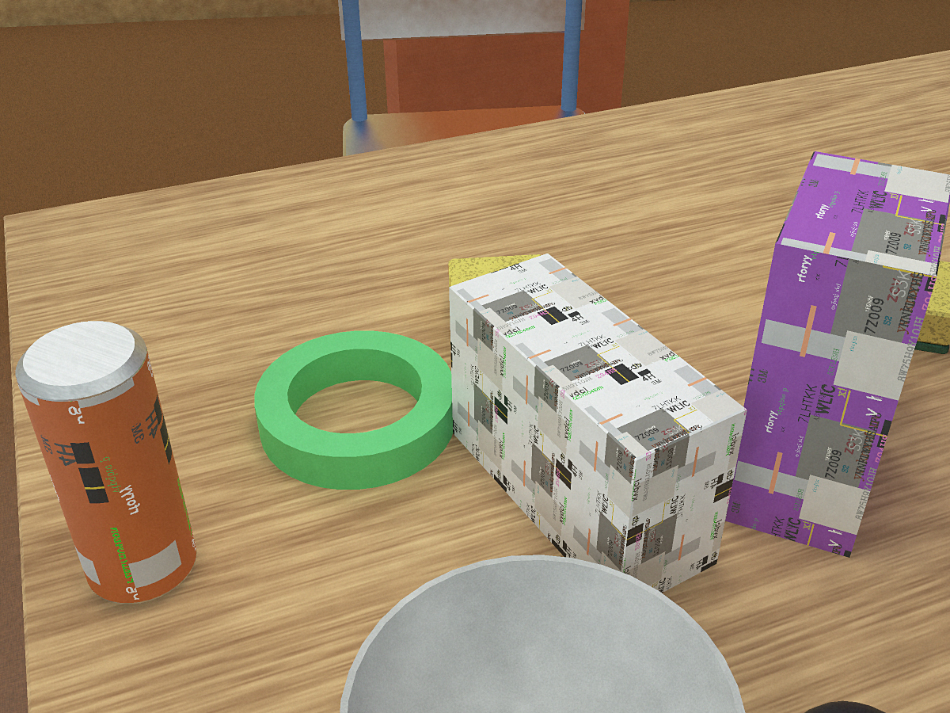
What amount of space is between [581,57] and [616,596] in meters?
1.92

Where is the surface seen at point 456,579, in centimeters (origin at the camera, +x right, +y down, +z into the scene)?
(-0.8, 9.7, 45.5)

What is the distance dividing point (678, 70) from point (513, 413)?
2.91 metres

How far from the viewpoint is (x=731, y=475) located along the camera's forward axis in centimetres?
47.8

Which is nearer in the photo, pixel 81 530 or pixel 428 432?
pixel 81 530

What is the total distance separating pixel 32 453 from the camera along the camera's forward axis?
0.58 m

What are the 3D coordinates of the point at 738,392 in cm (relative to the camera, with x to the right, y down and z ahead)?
(15.8, 2.2, 62.3)

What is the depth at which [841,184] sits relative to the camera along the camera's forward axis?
0.48 metres

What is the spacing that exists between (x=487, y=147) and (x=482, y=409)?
0.40 meters

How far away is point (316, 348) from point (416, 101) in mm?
1599

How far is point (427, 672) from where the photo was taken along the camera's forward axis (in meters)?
0.45

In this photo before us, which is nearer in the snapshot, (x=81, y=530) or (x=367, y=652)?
(x=367, y=652)

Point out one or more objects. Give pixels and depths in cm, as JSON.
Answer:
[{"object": "can", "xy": [109, 458], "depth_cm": 44.0}]

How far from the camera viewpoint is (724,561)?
1.698 ft

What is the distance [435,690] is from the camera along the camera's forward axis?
1.460 feet

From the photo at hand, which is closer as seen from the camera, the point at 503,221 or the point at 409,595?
the point at 409,595

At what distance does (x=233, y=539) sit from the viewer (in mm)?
532

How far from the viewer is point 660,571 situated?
0.49 meters
